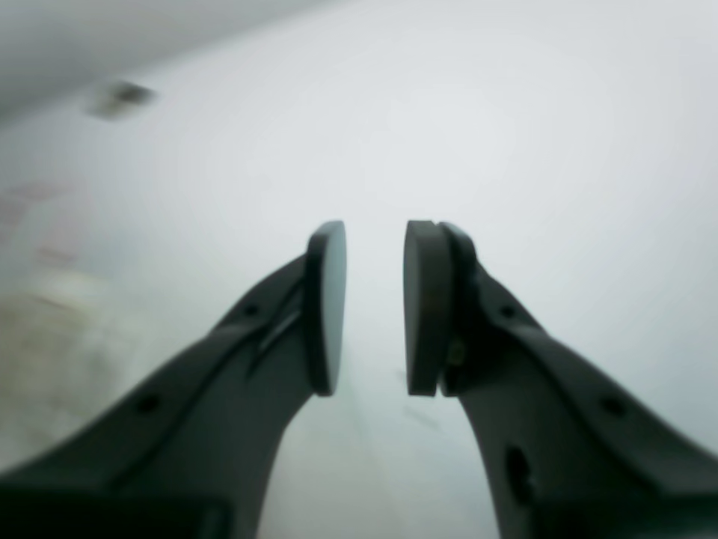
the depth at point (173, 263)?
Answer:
26.8 cm, roughly.
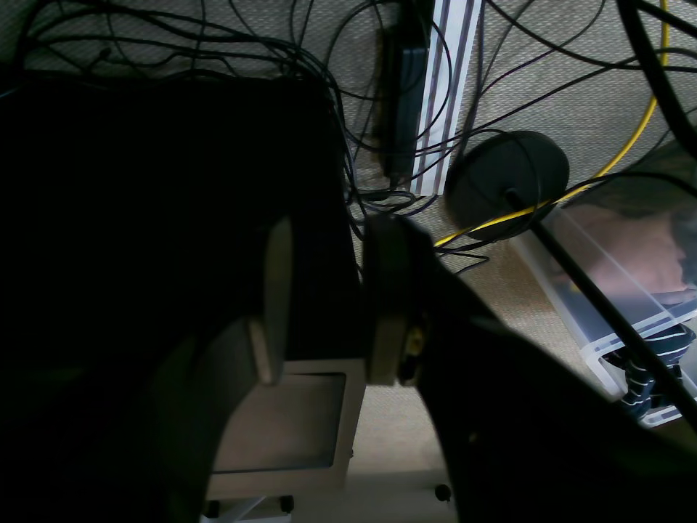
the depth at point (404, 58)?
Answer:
50.8 cm, roughly.
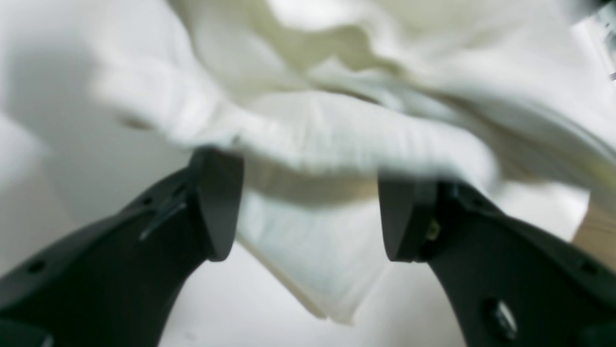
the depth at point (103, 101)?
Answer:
14.0 cm, roughly.
